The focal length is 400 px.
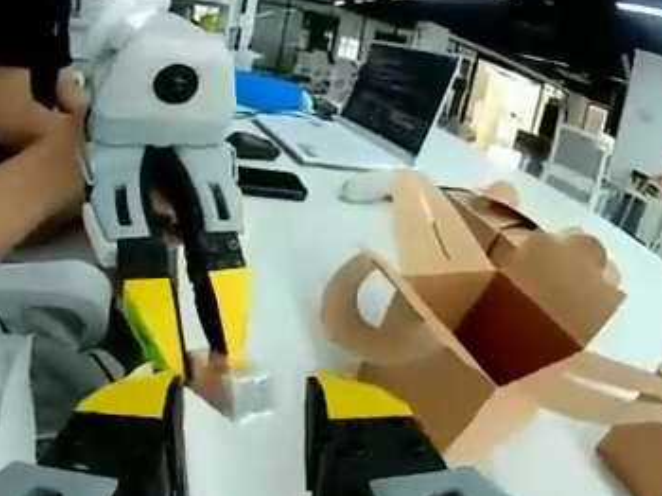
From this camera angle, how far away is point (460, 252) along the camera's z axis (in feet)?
0.91

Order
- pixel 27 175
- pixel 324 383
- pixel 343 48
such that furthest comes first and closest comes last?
pixel 343 48 → pixel 27 175 → pixel 324 383

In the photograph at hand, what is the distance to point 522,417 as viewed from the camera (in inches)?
8.66

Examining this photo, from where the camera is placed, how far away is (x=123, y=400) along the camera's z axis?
0.09 metres

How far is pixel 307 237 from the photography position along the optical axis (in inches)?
17.12

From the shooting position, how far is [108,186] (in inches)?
6.79

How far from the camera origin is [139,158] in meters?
0.19

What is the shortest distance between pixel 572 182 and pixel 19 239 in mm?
2959

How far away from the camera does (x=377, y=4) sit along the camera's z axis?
5287 mm

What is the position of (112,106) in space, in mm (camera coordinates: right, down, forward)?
(-105, -68, 164)

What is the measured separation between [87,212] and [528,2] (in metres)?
5.50

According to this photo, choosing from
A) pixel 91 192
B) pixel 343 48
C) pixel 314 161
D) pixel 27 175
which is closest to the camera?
pixel 91 192

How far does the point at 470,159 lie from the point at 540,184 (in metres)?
0.27

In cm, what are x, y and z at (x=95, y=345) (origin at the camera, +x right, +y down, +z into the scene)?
(-24.5, 11.4, 36.7)

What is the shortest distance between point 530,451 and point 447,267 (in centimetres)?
15.3

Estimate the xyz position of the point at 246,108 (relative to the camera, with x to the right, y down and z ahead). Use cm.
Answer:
(-21.9, -37.2, 100.4)

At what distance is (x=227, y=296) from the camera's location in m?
0.17

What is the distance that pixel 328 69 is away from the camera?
547.9cm

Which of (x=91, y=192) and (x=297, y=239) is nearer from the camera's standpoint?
(x=91, y=192)

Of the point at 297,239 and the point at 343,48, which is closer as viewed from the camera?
the point at 297,239

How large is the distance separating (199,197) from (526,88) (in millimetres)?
5950

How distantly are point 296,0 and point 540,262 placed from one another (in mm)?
6171

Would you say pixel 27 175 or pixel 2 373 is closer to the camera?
pixel 2 373
